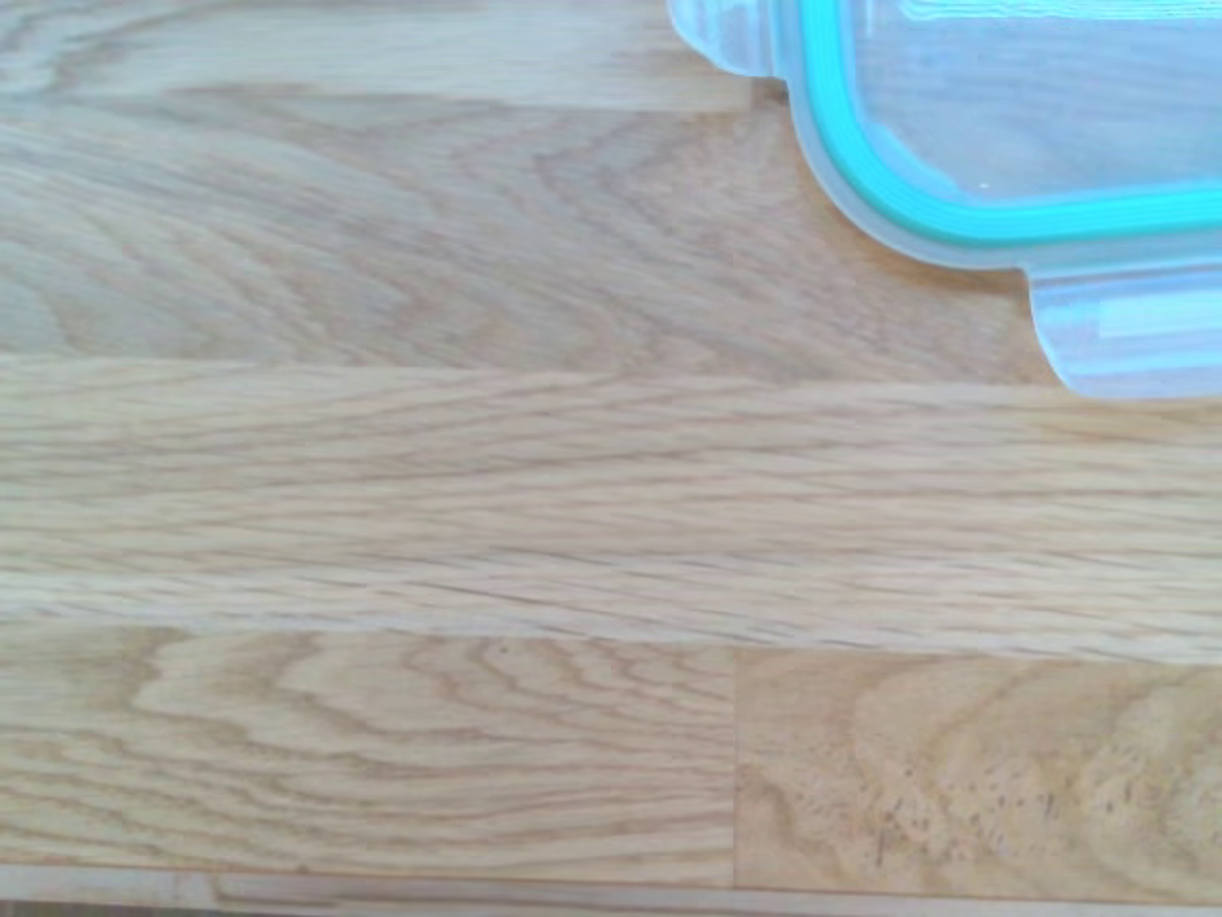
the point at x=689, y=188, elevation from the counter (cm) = 0.0
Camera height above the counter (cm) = 21.7
